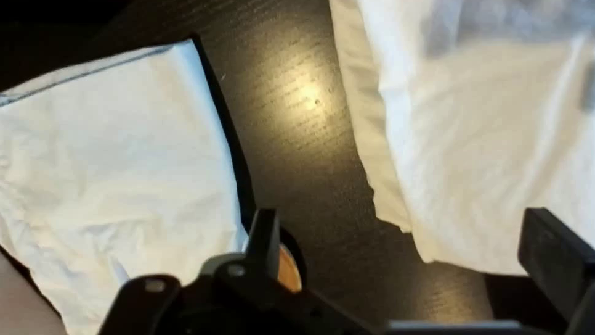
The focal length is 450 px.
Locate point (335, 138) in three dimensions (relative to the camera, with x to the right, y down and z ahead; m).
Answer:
(0.031, -0.023, 0.357)

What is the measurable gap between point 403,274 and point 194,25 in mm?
269

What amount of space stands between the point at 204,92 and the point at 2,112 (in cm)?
19.8

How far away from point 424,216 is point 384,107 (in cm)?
8.4

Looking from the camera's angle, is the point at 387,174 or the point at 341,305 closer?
the point at 387,174

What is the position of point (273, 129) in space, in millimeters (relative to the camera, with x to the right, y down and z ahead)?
(-19, -31, 371)

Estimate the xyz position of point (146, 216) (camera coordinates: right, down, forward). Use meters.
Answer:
(-0.138, 0.045, 0.418)

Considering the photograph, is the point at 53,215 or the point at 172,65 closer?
the point at 172,65

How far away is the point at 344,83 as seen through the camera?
1.069 feet

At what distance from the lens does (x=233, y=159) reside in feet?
1.296

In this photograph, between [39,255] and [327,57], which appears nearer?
[327,57]

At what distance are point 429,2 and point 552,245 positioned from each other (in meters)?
0.183

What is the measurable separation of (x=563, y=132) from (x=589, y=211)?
54 mm

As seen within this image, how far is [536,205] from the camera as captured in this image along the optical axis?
288 millimetres

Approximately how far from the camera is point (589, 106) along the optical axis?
10.13 inches

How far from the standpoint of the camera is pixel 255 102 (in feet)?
1.200

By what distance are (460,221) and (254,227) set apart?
21.2 centimetres

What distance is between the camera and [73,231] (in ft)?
1.445

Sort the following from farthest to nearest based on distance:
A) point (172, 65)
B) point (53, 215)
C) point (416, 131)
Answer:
point (53, 215), point (172, 65), point (416, 131)

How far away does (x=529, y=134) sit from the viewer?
0.904 ft

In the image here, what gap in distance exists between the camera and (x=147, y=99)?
378 mm

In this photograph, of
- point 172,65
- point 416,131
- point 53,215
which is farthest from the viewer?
point 53,215

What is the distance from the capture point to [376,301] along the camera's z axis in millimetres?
408
